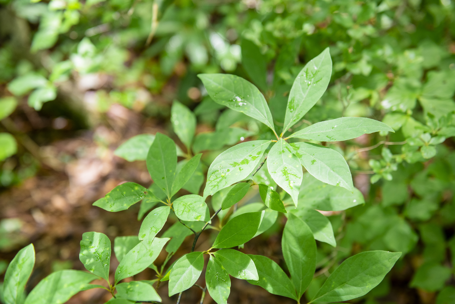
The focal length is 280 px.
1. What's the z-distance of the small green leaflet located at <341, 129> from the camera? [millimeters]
213
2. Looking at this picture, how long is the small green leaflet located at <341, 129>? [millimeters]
78
